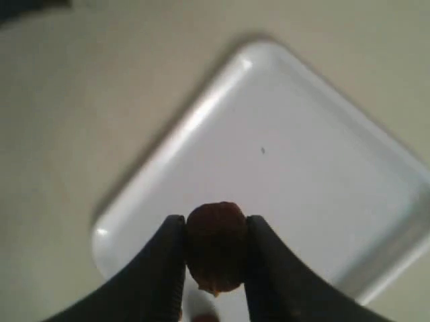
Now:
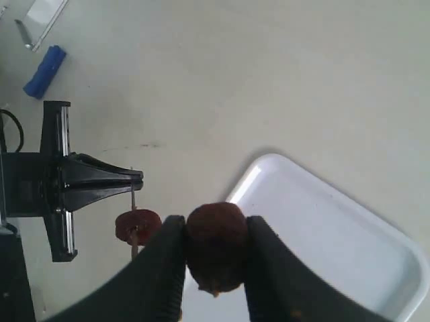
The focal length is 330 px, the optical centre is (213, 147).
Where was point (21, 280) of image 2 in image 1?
out of view
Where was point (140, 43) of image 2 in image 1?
out of view
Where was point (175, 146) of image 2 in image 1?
[128, 21]
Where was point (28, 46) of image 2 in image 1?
out of view
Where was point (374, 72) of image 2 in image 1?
out of view
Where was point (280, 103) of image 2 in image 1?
out of view
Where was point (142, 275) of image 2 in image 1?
on the gripper
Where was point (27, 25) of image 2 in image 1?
out of view
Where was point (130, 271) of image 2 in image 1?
on the gripper
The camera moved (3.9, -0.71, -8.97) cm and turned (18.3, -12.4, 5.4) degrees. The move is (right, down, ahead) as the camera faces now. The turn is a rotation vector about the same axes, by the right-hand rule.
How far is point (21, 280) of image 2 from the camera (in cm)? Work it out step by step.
Match in image 1: out of view, so can't triangulate
Estimated depth: about 58.4 cm
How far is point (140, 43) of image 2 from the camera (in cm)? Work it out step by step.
Match in image 1: out of view, so can't triangulate
Estimated depth: about 65.6 cm
